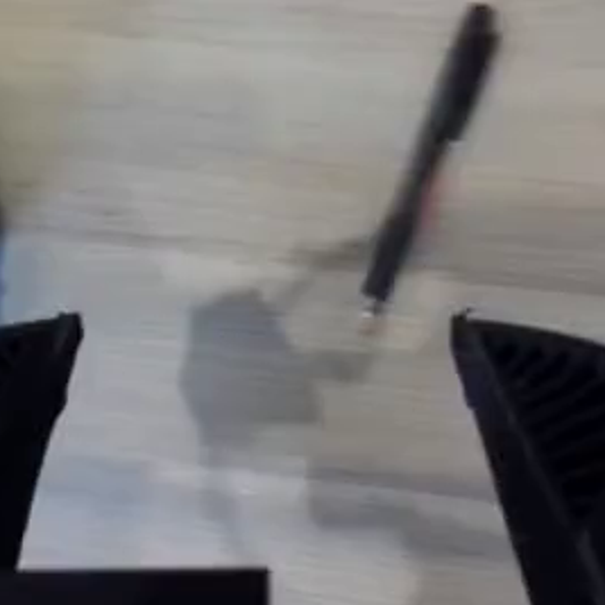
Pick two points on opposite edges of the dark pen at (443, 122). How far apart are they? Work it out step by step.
True size ~ 13.6 cm
Opposite edges: (367, 316), (490, 6)
Size in pixels = sqrt((490 - 367)**2 + (316 - 6)**2) = 334 px
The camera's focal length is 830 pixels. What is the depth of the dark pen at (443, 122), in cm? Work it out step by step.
Depth = focal length * true size / size in pixels = 830 * 13.6 / 334 = 33.8 cm
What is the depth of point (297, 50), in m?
0.35
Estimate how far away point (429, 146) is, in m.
0.34
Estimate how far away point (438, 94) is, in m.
0.34
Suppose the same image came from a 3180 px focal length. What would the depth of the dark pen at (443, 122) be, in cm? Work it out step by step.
Depth = focal length * true size / size in pixels = 3180 * 13.6 / 334 = 129.5 cm
